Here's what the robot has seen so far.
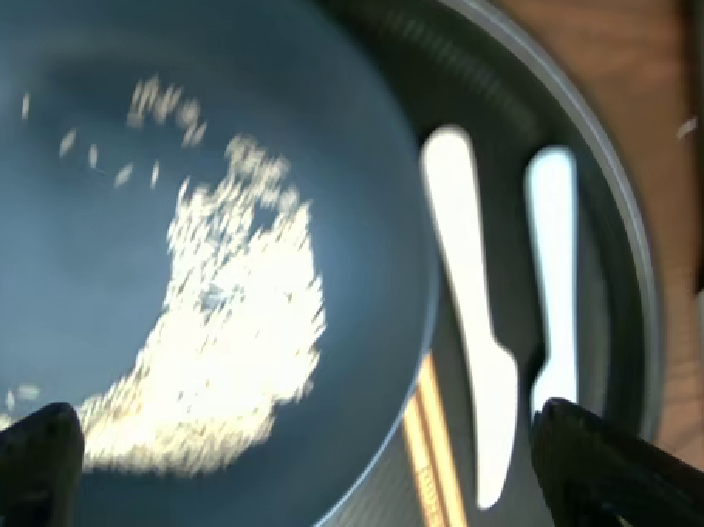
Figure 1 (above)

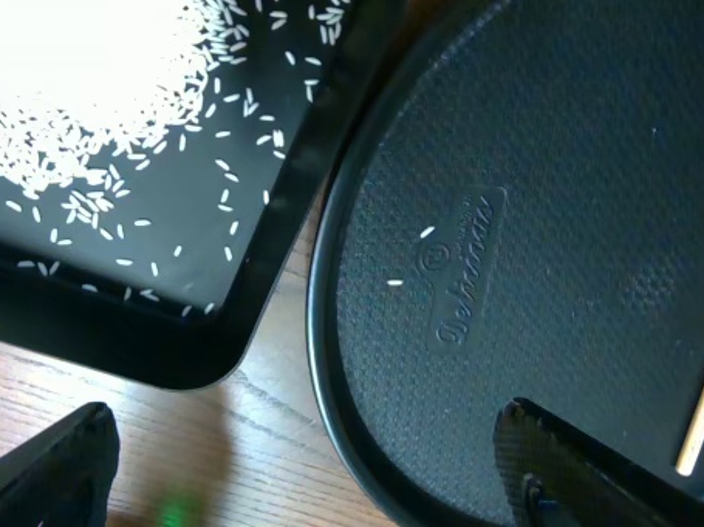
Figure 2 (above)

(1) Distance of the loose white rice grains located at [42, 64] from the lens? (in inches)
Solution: 7.4
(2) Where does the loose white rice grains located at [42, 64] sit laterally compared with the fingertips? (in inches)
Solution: left 3.9
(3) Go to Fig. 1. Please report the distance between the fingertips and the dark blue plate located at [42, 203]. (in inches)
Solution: 5.1
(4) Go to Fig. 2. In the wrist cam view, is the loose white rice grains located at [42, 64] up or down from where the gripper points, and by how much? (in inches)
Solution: up 2.1
